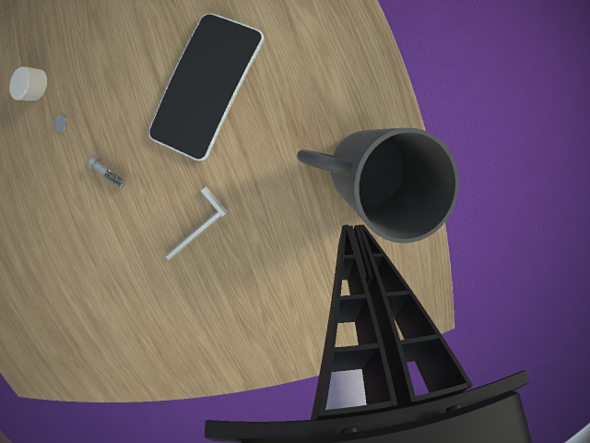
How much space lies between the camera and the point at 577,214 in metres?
1.104

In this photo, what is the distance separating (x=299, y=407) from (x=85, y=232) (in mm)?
1452

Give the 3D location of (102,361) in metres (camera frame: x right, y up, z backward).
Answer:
(-0.291, -0.217, -0.355)

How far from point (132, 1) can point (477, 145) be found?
119.2 cm

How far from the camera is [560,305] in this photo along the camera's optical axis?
1261mm

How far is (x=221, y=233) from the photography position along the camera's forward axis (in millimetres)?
302

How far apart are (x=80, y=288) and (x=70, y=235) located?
7.5 centimetres

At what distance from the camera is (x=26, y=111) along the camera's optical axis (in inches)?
9.83

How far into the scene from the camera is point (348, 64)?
0.258 meters

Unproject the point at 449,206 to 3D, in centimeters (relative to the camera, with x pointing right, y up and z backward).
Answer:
(11.0, 1.1, -19.3)

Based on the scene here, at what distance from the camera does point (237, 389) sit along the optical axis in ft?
1.202

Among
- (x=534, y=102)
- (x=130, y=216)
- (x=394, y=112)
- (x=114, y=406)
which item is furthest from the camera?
(x=114, y=406)

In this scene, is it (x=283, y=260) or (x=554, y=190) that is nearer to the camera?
(x=283, y=260)

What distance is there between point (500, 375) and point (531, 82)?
63.85 inches

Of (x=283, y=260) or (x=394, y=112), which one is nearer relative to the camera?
(x=394, y=112)

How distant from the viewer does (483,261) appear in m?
1.145

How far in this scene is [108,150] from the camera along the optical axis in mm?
272
